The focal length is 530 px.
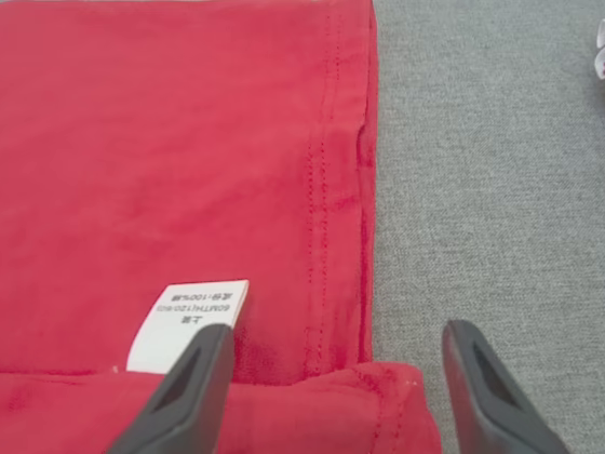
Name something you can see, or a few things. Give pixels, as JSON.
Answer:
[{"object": "white label", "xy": [189, 324]}]

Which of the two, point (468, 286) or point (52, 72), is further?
point (52, 72)

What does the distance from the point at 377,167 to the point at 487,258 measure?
5.5 centimetres

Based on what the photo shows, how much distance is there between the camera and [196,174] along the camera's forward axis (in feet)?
0.67

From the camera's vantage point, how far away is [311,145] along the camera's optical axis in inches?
7.82

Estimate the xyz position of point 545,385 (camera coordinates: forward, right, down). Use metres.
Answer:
(0.146, 0.072, 0.046)

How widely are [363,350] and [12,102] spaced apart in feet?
0.58

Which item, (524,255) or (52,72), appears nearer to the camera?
(524,255)

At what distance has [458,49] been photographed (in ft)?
0.80

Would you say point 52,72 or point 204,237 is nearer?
point 204,237

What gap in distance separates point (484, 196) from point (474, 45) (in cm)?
8.9

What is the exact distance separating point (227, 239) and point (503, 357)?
0.319ft

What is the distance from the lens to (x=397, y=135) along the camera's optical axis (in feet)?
0.69

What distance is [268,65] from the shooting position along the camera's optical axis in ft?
0.80

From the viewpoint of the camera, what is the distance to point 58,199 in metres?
0.20

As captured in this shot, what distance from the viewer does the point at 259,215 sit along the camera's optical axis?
0.614 ft

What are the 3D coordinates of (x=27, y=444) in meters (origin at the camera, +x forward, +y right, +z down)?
(0.121, -0.064, 0.050)

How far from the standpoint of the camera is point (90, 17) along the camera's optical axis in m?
0.27
